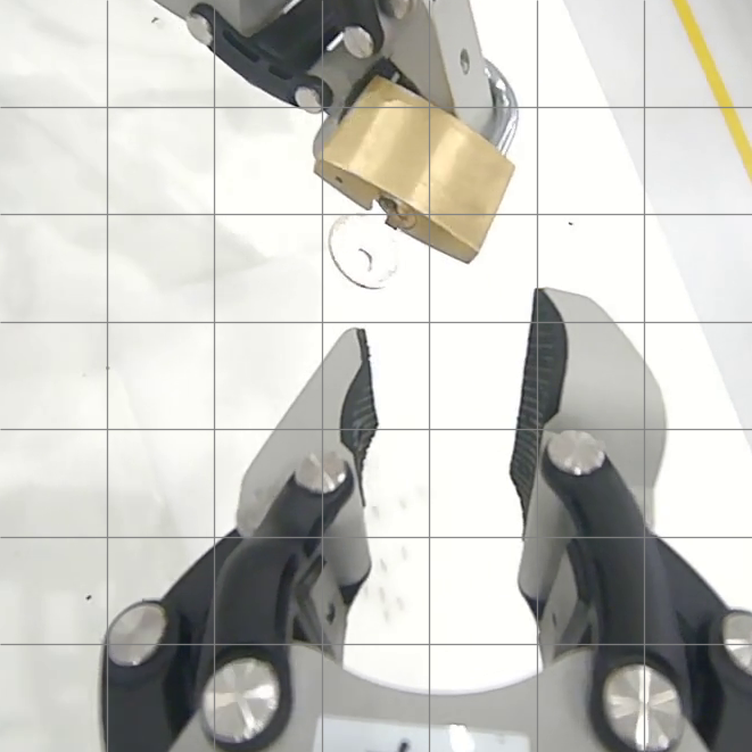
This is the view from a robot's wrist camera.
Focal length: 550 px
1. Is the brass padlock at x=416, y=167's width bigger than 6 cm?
No.
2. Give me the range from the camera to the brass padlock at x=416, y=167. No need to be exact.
Approx. 13 cm.
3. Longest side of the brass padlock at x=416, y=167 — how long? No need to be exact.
Approx. 5 cm.
